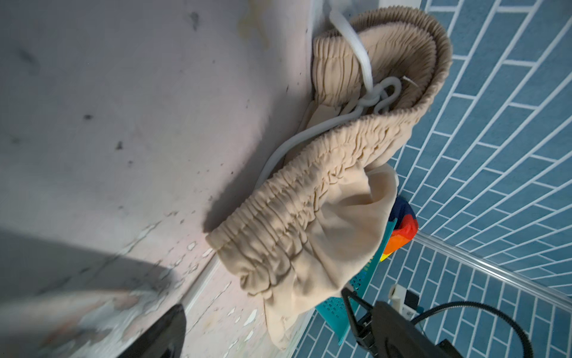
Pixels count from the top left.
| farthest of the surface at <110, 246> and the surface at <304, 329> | the surface at <304, 329> |
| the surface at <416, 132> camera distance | 48.5 centimeters |
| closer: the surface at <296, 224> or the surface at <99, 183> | the surface at <99, 183> |
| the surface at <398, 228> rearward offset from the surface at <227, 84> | 50.0 centimeters |
